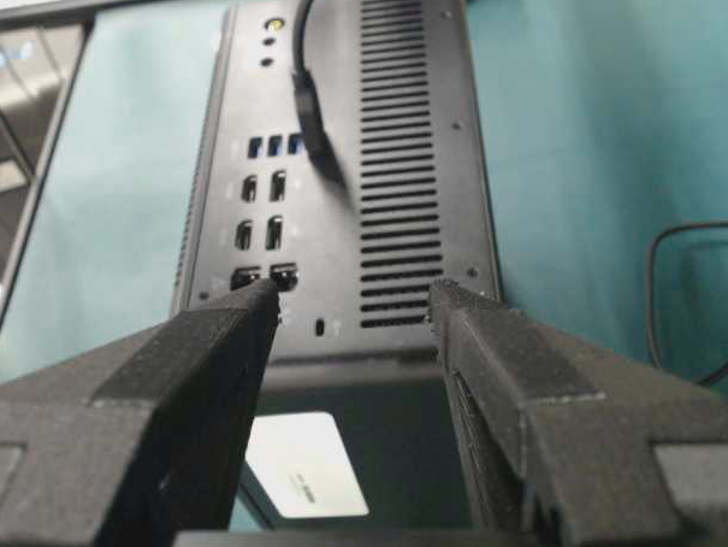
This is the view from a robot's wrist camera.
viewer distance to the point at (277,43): 35.5 cm.
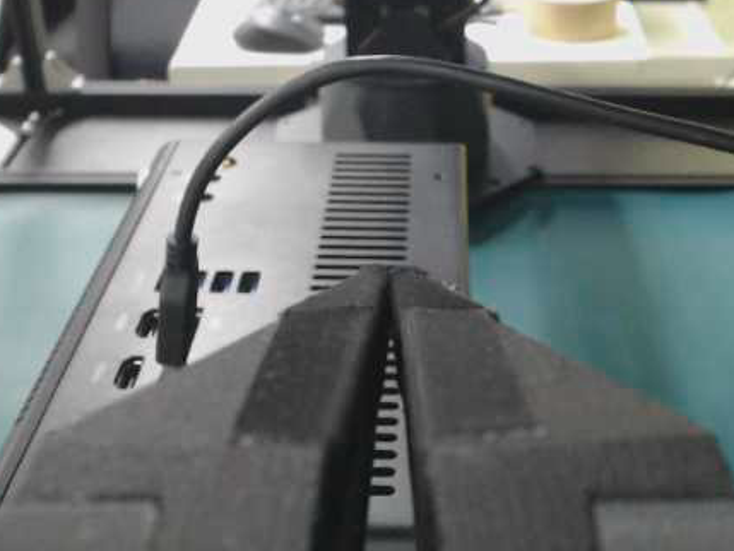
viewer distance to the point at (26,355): 62.0 cm.
